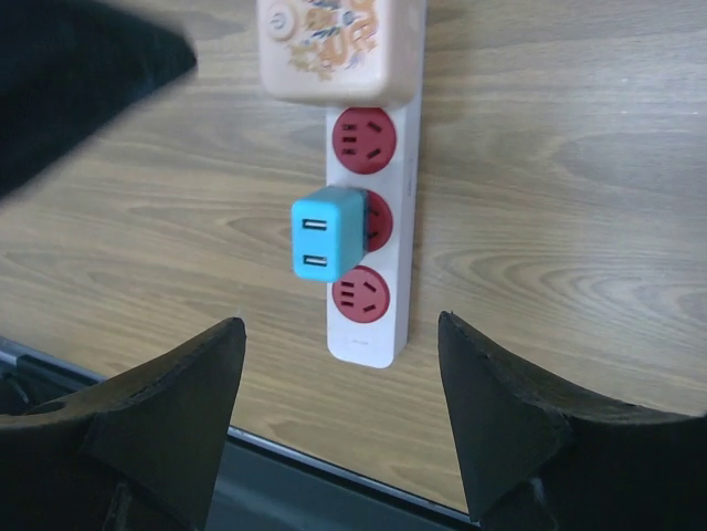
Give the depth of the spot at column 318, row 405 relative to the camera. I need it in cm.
34.0 centimeters
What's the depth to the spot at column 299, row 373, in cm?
33.8 centimeters
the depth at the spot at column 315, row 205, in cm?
20.6 centimeters
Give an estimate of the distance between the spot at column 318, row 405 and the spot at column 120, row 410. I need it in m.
0.280 meters
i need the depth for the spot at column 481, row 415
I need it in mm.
98 millimeters
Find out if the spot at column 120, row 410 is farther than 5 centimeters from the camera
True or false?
true
